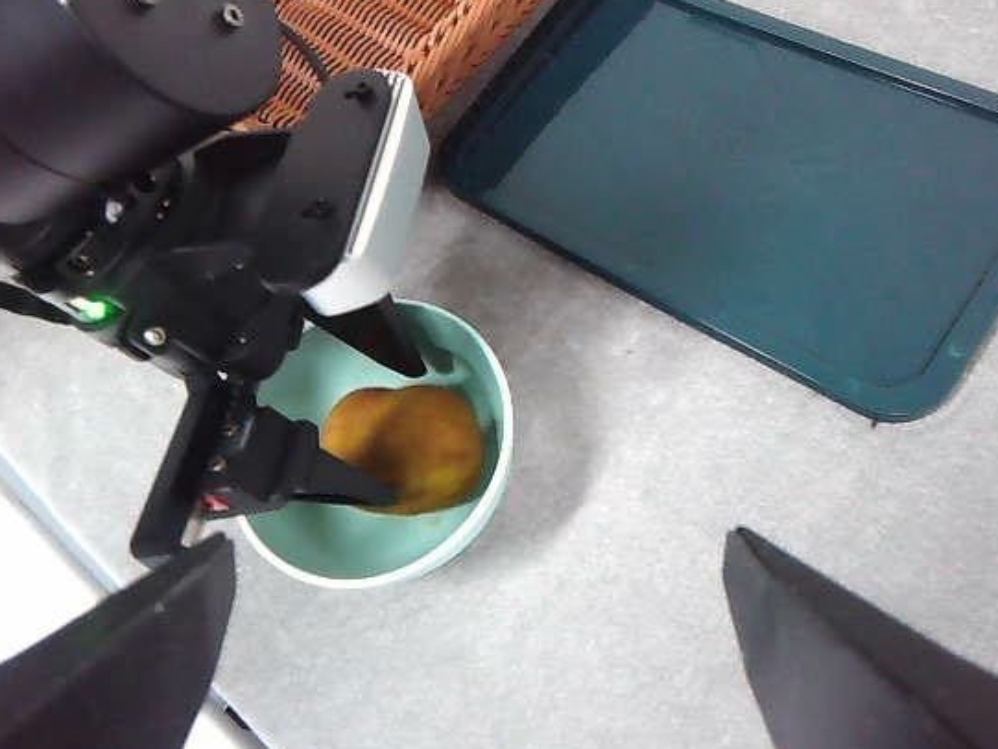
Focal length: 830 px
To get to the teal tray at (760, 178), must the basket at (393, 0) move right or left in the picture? right
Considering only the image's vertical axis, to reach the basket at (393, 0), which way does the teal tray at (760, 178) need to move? up
